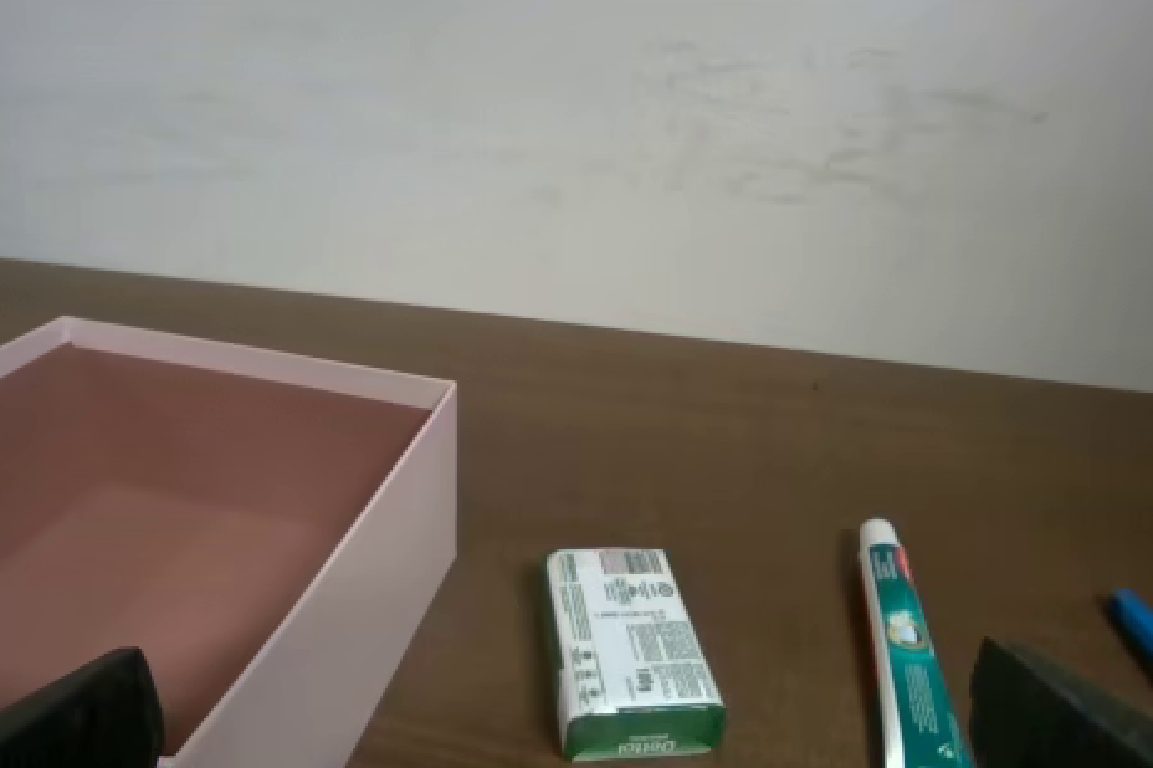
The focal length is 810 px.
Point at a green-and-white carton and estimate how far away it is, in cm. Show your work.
Location: (637, 689)
Edges: (557, 658), (696, 645)
Apparent size = sqrt((696 - 557)^2 + (658 - 645)^2) = 140 px
Actual size ≈ 5.2 cm
Distance = focal length * actual size / apparent size = 810 * 5.2 / 140 = 30.1 cm
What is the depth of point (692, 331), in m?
0.629
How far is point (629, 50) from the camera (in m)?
0.541
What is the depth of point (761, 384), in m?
0.565
